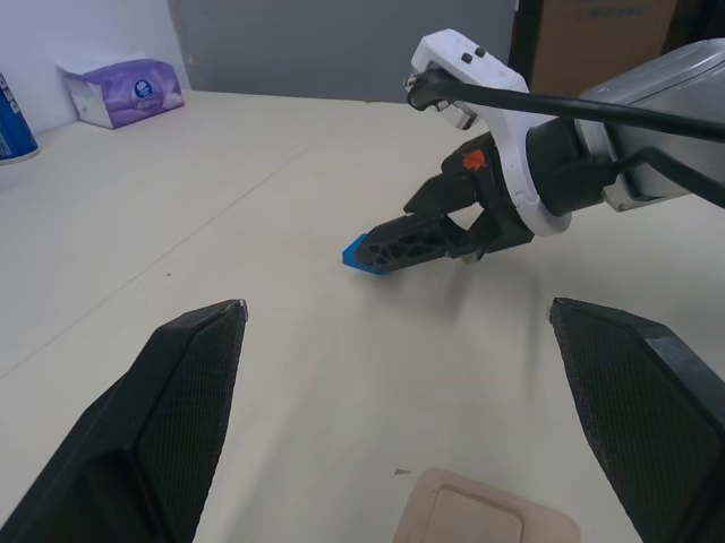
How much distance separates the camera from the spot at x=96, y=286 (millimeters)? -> 316 millimeters
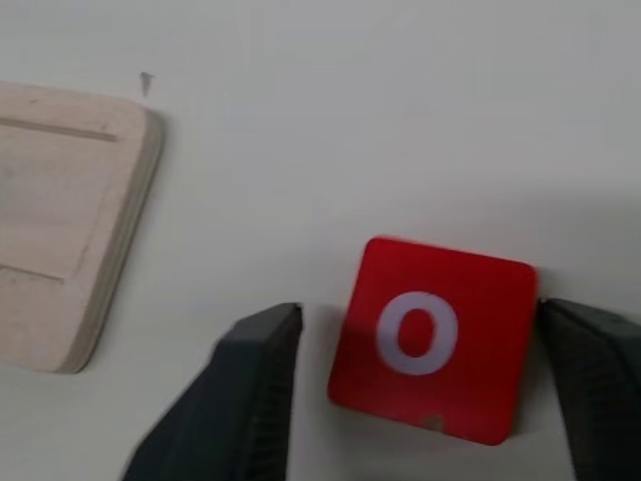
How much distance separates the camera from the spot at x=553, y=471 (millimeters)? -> 97 millimeters
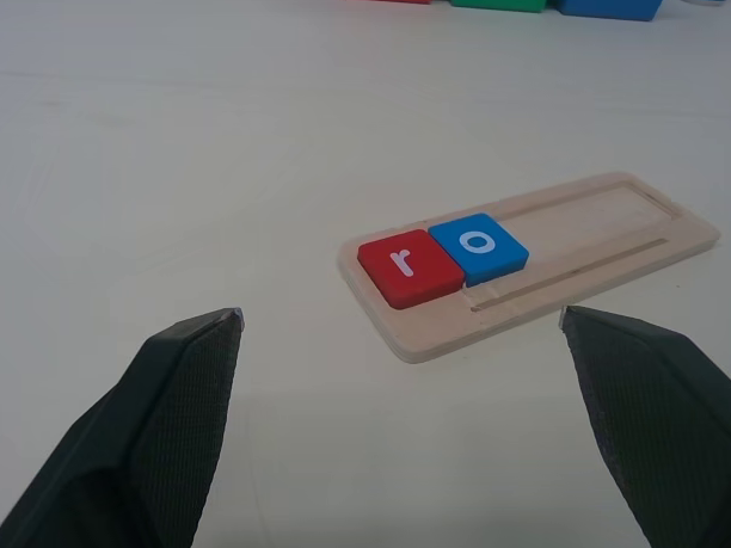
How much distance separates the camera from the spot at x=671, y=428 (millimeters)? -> 69 millimeters
